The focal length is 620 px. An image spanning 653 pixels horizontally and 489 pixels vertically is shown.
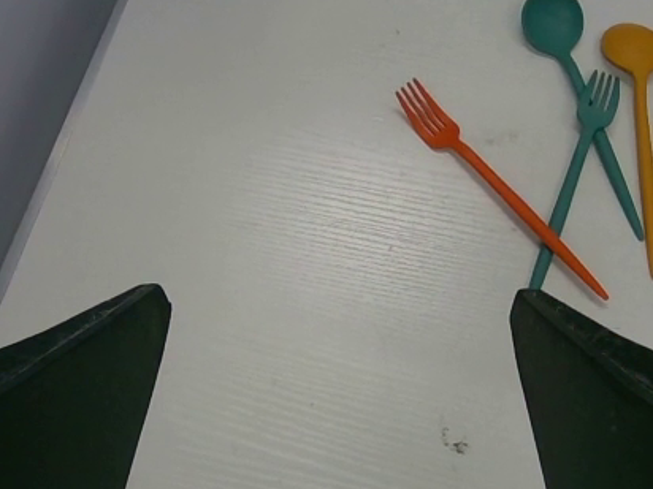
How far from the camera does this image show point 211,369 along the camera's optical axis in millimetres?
359

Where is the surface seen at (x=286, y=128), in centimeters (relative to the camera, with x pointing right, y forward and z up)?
(-2.6, 39.9, 7.4)

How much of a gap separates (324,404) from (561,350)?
251 mm

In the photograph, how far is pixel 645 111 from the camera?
374mm

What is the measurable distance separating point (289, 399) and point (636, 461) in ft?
0.925

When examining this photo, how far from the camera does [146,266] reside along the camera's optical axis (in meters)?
0.381

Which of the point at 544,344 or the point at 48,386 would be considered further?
the point at 544,344

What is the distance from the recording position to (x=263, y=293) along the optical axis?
369mm

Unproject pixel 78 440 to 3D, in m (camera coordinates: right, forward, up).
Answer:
(-0.042, 0.108, -0.034)

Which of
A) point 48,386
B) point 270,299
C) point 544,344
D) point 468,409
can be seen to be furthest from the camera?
point 270,299

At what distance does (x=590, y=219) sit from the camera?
0.363m

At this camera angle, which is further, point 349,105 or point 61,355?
point 349,105

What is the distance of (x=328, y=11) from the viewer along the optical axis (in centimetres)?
42.2

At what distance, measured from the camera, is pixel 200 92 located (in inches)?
16.25

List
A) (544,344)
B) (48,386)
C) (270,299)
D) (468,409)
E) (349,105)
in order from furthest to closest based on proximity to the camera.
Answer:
(349,105)
(270,299)
(468,409)
(544,344)
(48,386)

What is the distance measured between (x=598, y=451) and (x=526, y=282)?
272mm

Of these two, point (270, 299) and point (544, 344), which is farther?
point (270, 299)

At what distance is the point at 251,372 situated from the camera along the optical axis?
357 millimetres

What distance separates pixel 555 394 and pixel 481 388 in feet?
0.775

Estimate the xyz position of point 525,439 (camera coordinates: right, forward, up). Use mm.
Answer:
(108, 331, -106)

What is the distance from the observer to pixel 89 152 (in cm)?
40.8

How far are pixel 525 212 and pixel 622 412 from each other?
287 mm

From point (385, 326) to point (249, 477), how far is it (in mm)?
111
